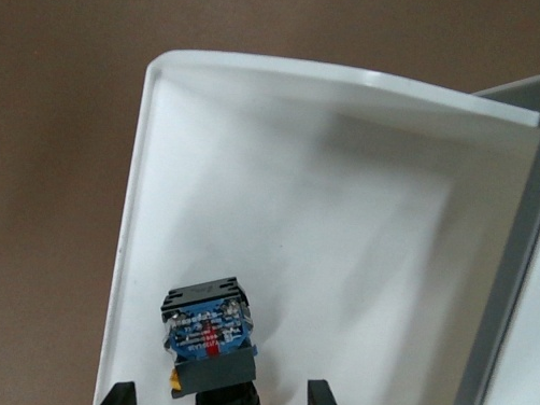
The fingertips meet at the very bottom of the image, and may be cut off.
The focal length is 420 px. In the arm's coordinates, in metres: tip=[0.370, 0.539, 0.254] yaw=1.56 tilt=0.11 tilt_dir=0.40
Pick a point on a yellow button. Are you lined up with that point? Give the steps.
Yellow button: at (214, 368)
Going straight down, the gripper lands at: (221, 379)
Gap right in the image ≈ -0.003 m
Gap up in the image ≈ 0.005 m
Image right, in the arm's axes = (cos(yaw), sin(yaw)) = (cos(1.56), sin(1.56)) = (0.011, 1.000)
Image up, in the arm's axes = (-sin(yaw), cos(yaw)) = (-1.000, 0.011)
Move = gap right * image right + gap up * image up = -0.003 * (0.011, 1.000) + 0.005 * (-1.000, 0.011) = (-0.005, -0.003) m
New position = tip + move = (0.370, 0.539) + (-0.005, -0.003) = (0.365, 0.536) m
Distance to move = sqrt((-0.005)^2 + (-0.003)^2) = 0.006 m
Lined up (within 0.02 m)? 0.006 < 0.02, so yes
